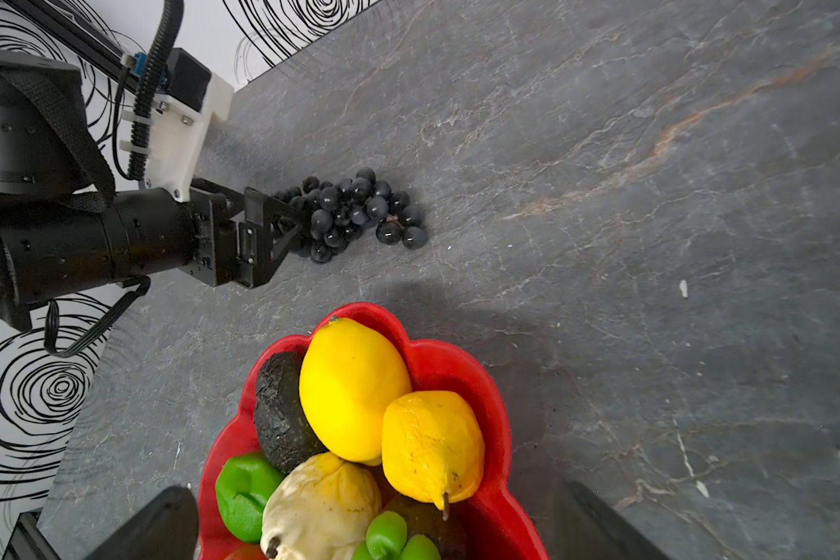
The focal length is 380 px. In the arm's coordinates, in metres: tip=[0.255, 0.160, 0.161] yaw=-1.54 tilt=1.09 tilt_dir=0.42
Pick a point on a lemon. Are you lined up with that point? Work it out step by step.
Lemon: at (356, 375)
Going straight down, the gripper lands at: (511, 505)
Gap right in the picture ≈ -0.073 m
Gap up in the picture ≈ 0.061 m
Picture right, in the arm's axes = (cos(yaw), sin(yaw)) = (cos(-1.54), sin(-1.54)) = (0.031, -1.000)
Picture up, in the arm's axes = (-sin(yaw), cos(yaw)) = (1.000, 0.031)
Move = gap right × picture right + gap up × picture up = -0.073 × (0.031, -1.000) + 0.061 × (1.000, 0.031) = (0.059, 0.075) m
New position = tip + move = (0.255, 0.160) + (0.059, 0.075) = (0.314, 0.235) m
Length of the move = √(0.059² + 0.075²) = 0.095 m
Lined up (within 0.02 m)? 0.095 ≥ 0.02, so no
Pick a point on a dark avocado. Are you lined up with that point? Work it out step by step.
Dark avocado: at (291, 444)
Going straight down, the gripper lands at: (511, 505)
Gap right in the picture ≈ -0.139 m
Gap up in the picture ≈ 0.032 m
Picture right, in the arm's axes = (cos(yaw), sin(yaw)) = (cos(-1.54), sin(-1.54)) = (0.031, -1.000)
Picture up, in the arm's axes = (-sin(yaw), cos(yaw)) = (1.000, 0.031)
Move = gap right × picture right + gap up × picture up = -0.139 × (0.031, -1.000) + 0.032 × (1.000, 0.031) = (0.028, 0.140) m
New position = tip + move = (0.255, 0.160) + (0.028, 0.140) = (0.283, 0.300) m
Length of the move = √(0.028² + 0.140²) = 0.143 m
Lined up (within 0.02 m)? 0.143 ≥ 0.02, so no
